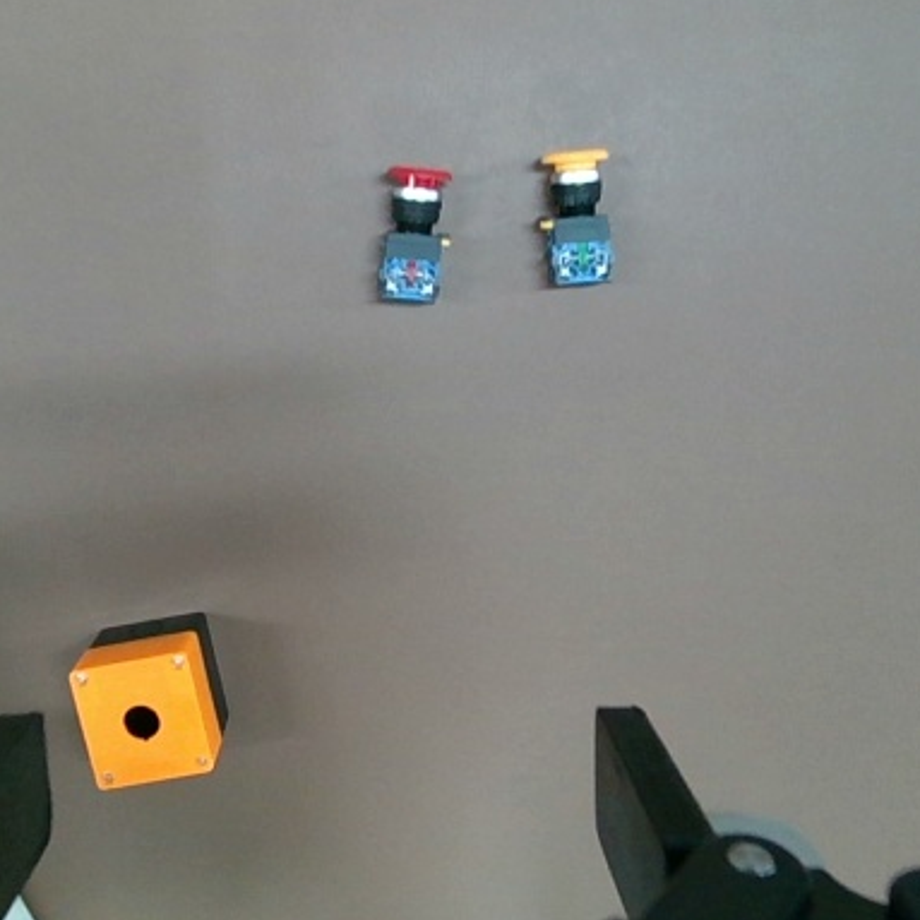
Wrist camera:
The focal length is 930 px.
The off-center distance of the orange box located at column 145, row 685 from the gripper centerline is 12.4 centimetres to the left.
The orange box lies ahead of the gripper tips, along the gripper axis, by 36.4 centimetres.
